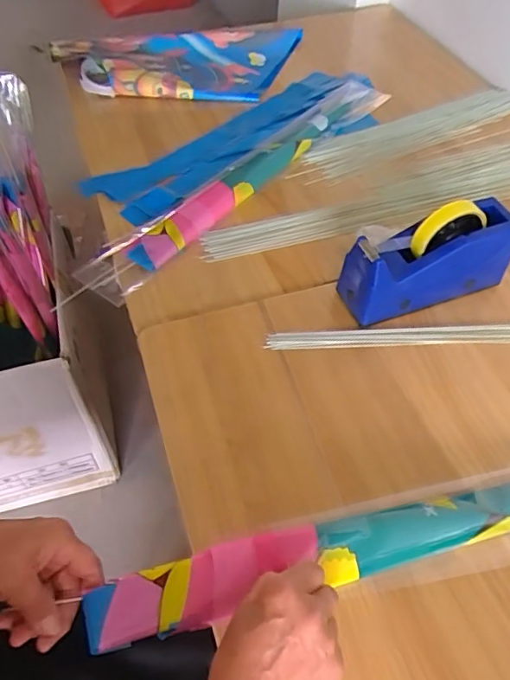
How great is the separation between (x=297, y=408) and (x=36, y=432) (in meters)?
0.48

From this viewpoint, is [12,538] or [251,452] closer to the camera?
[12,538]

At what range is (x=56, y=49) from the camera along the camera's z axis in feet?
3.49

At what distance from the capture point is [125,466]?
1.08 metres

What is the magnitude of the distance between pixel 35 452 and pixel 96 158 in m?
0.64

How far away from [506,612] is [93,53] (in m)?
1.13

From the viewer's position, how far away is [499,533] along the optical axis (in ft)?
1.51

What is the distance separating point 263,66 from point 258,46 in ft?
0.18

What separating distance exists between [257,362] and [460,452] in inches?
9.30

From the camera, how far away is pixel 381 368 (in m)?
0.60

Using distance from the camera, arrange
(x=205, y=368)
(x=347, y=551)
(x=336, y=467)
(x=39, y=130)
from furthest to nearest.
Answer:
(x=39, y=130) > (x=205, y=368) > (x=336, y=467) > (x=347, y=551)

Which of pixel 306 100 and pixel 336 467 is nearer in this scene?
pixel 336 467

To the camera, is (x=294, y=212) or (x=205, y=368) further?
(x=294, y=212)

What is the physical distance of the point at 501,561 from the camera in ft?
1.48

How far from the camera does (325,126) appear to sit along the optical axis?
887 millimetres

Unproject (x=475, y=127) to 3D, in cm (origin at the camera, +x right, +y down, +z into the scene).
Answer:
(38.9, -37.4, 91.1)

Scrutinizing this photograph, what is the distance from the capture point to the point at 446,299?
640 millimetres

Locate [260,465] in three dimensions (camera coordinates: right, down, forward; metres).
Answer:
(0.006, 0.125, 0.520)

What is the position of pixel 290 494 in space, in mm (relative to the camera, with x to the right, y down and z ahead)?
(34, 148, 497)

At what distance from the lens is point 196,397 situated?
566 millimetres

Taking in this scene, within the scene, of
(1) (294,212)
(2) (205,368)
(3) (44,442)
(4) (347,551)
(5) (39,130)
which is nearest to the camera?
(4) (347,551)

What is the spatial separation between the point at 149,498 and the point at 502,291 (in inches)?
29.78

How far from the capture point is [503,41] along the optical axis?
1472 mm
